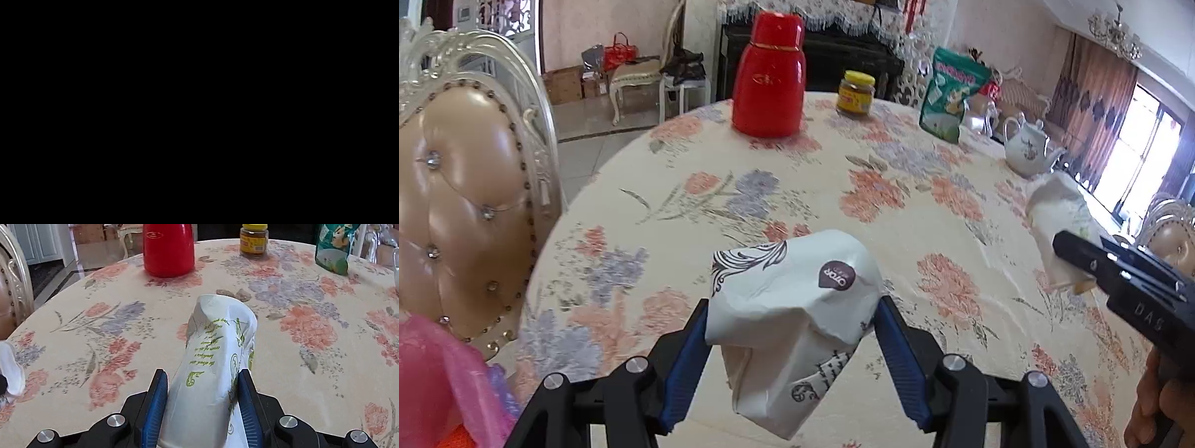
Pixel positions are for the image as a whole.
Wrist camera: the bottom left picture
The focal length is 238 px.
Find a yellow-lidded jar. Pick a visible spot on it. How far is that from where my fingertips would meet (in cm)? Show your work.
Where the fingertips would meet: at (204, 384), depth ~ 12.9 cm
Yellow-lidded jar: at (254, 238), depth ~ 67.2 cm
Forward = object depth - fingertip depth = 67.2 - 12.9 = 54.3 cm
Right of the fingertips ~ 15.7 cm
Down from the fingertips ~ -27.8 cm
Total distance = sqrt(forward**2 + right**2 + down**2) = sqrt(54.3**2 + 15.7**2 + (-27.8)**2) = 63.0 cm
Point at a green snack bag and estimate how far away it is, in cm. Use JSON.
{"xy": [339, 235], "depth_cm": 57.4}
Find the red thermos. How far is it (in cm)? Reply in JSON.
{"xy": [168, 235], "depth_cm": 54.2}
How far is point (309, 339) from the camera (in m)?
0.395
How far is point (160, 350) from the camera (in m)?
0.379
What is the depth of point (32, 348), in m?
0.374
